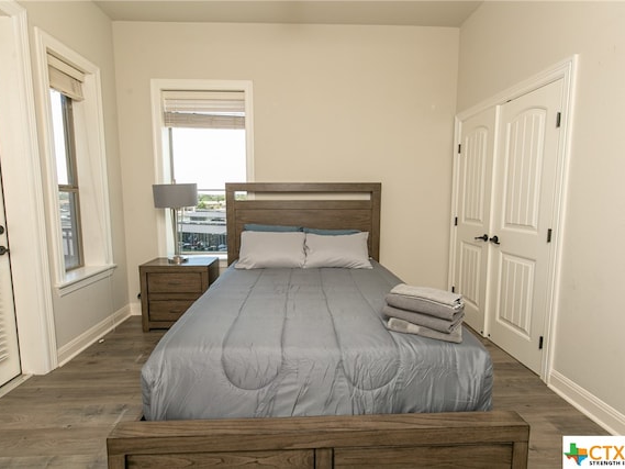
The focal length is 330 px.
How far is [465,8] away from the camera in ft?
9.76

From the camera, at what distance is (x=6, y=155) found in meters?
2.10

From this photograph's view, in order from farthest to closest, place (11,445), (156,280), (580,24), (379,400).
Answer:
(156,280) → (580,24) → (11,445) → (379,400)

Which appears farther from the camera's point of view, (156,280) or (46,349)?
(156,280)

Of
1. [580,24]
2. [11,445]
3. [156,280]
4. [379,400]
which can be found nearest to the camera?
[379,400]

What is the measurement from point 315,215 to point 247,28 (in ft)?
6.45

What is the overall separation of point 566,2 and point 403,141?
1.59 meters

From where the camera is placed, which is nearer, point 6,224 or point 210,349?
point 210,349

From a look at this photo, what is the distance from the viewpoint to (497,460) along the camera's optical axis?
123 centimetres

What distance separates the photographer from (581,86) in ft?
6.46

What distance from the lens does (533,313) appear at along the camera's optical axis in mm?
2363

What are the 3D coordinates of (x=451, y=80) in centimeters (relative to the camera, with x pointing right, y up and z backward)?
(143, 158, -339)

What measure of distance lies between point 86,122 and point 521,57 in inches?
143

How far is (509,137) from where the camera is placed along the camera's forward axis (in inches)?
102

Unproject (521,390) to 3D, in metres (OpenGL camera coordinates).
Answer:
(1.34, -1.00, -2.12)

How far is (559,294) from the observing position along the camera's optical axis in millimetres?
2143

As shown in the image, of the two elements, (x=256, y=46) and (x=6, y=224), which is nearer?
(x=6, y=224)

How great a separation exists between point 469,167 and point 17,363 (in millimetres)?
3954

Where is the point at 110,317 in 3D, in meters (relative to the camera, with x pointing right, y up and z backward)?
(-1.90, -0.79, -3.06)

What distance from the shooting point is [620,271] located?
5.67 feet

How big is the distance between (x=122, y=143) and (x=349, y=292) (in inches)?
109

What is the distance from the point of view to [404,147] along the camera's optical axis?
11.3 feet

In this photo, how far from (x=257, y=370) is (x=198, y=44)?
10.5ft
